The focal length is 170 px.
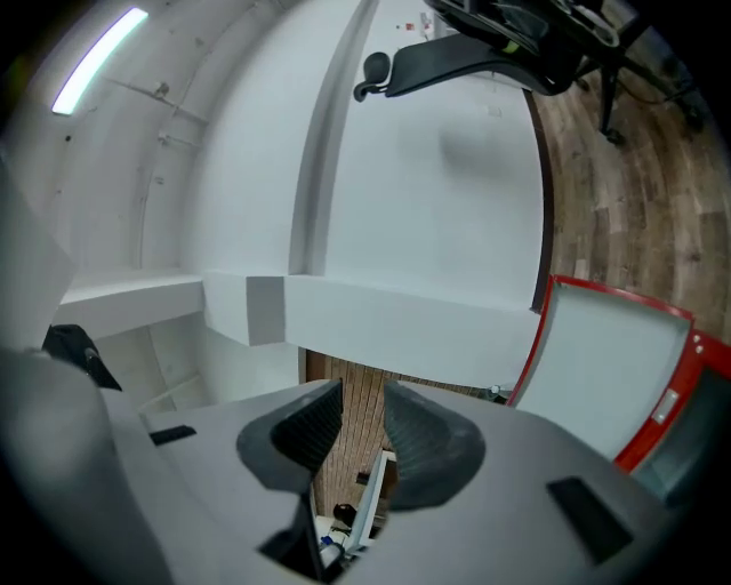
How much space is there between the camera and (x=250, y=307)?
84.5cm

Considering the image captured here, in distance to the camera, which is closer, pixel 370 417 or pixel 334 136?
pixel 334 136

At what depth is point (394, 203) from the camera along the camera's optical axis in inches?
34.80

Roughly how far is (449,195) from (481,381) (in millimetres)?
977

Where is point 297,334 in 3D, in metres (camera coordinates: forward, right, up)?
(0.962, -0.391, -0.224)

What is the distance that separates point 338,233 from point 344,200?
205 millimetres

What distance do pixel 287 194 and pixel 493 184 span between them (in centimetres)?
117.4

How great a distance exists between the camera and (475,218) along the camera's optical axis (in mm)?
783

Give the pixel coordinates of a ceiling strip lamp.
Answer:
(101,58)

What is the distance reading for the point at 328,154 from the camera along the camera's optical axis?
93.2 cm

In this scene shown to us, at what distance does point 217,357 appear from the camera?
1368 millimetres

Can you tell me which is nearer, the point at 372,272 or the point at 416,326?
the point at 416,326

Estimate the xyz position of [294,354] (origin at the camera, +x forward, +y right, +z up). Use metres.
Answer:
(1.074, -0.469, -0.393)

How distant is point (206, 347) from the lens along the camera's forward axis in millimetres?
1408

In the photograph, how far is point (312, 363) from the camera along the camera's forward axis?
3.955 ft

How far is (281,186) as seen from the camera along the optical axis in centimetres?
87.8

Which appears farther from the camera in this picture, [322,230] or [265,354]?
[265,354]

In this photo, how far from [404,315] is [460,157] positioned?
0.942 meters
